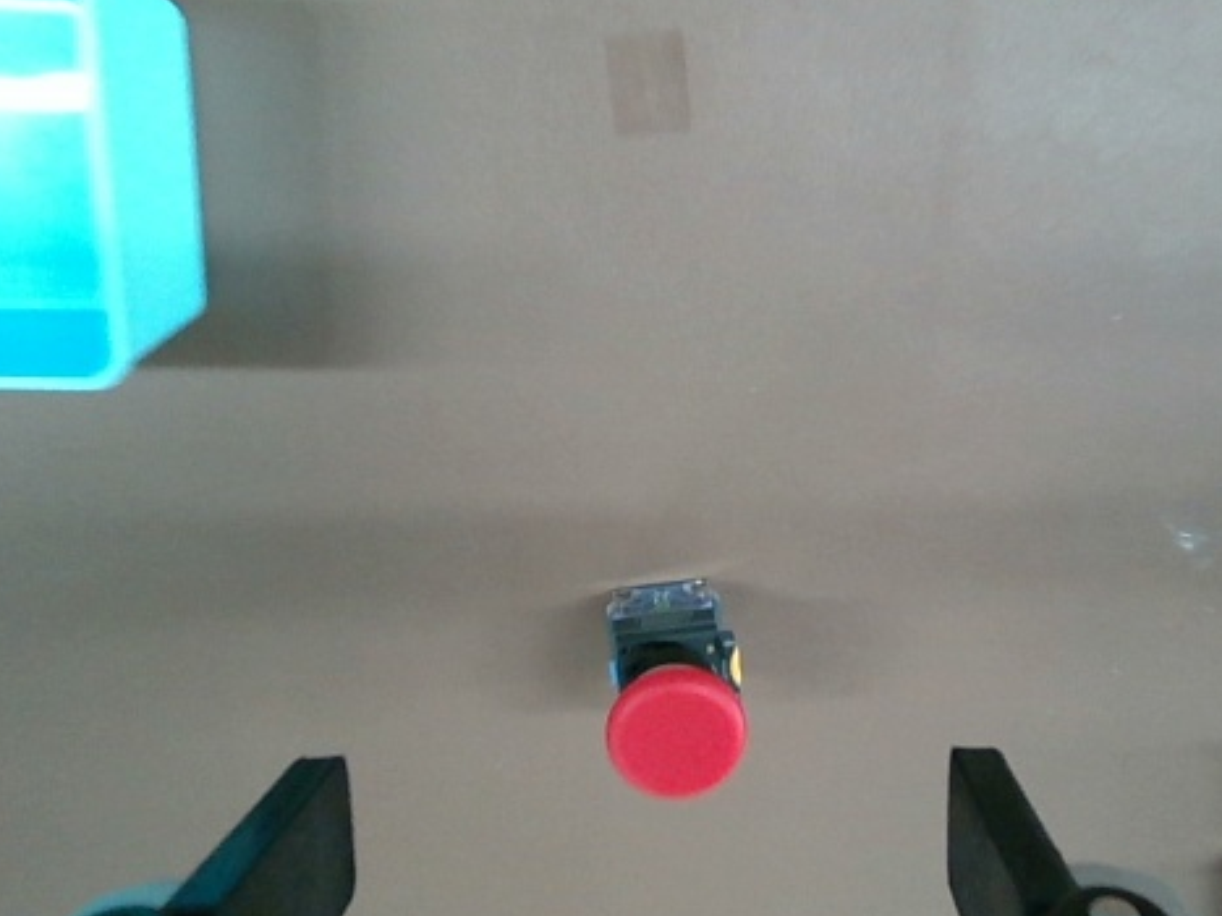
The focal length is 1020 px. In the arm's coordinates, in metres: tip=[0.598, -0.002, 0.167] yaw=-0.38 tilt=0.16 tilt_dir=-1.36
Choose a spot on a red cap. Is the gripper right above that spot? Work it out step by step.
Red cap: pixel (679, 721)
Where the gripper would land: (639, 465)
Offset right in the image ≈ 0.009 m
Offset up in the image ≈ -0.051 m
Image right, in the arm's axes = (cos(yaw), sin(yaw)) = (cos(-0.38), sin(-0.38)) = (0.929, -0.371)
Image up, in the arm's axes = (-sin(yaw), cos(yaw)) = (0.371, 0.929)
Move = offset right × image right + offset up × image up = 0.009 × (0.929, -0.371) + (-0.051) × (0.371, 0.929) = (-0.011, -0.051) m
New position = tip + move = (0.598, -0.002) + (-0.011, -0.051) = (0.587, -0.053) m
Length of the move = √((-0.011)² + (-0.051)²) = 0.052 m
Lined up (within 0.02 m)? 0.052 ≥ 0.02, so no
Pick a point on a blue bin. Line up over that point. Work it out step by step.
Blue bin: pixel (40, 252)
Where the gripper would land: (639, 465)
Offset right in the image ≈ -0.175 m
Offset up in the image ≈ 0.075 m
Image right, in the arm's axes = (cos(yaw), sin(yaw)) = (cos(-0.38), sin(-0.38)) = (0.929, -0.371)
Image up, in the arm's axes = (-sin(yaw), cos(yaw)) = (0.371, 0.929)
Move = offset right × image right + offset up × image up = -0.175 × (0.929, -0.371) + 0.075 × (0.371, 0.929) = (-0.135, 0.135) m
New position = tip + move = (0.598, -0.002) + (-0.135, 0.135) = (0.463, 0.133) m
Length of the move = √((-0.135)² + 0.135²) = 0.191 m
Lined up already (within 0.02 m)? 0.191 ≥ 0.02, so no
